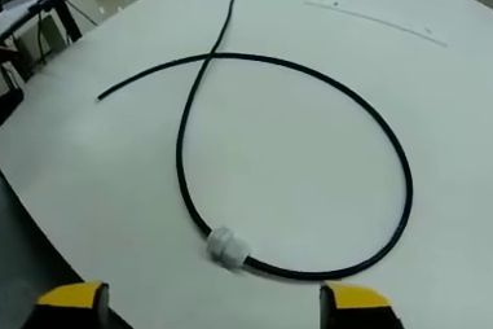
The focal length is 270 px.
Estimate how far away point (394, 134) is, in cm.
23.6
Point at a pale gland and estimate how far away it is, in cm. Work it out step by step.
Location: (227, 246)
Endpoints: (209, 234), (244, 263)
Span in pixels = sqrt((244 - 209)^2 + (263 - 234)^2) = 45 px
True span ≈ 3.4 cm
Distance = focal length * true span / span in pixels = 270 * 3.4 / 45 = 20.4 cm
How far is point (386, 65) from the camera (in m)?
0.31
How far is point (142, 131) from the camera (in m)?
0.30
